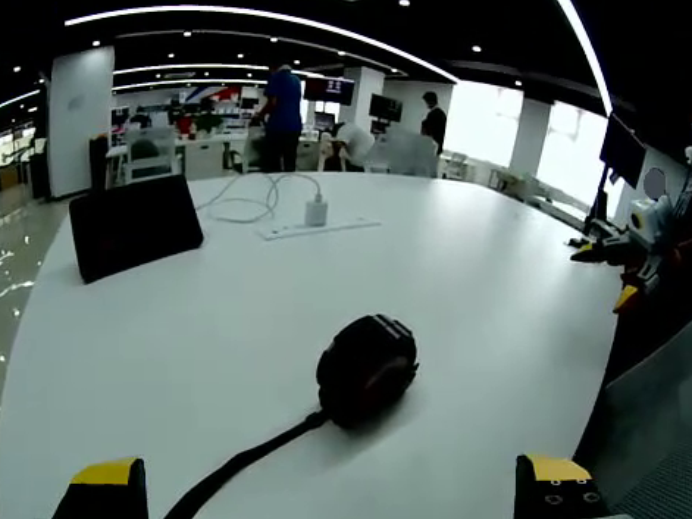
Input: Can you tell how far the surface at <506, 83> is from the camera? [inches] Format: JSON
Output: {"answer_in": 189.5}
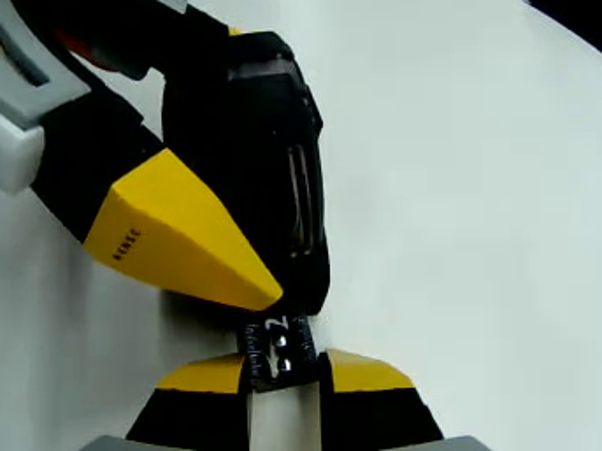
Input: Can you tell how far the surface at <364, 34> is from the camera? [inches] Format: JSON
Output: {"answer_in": 10.5}
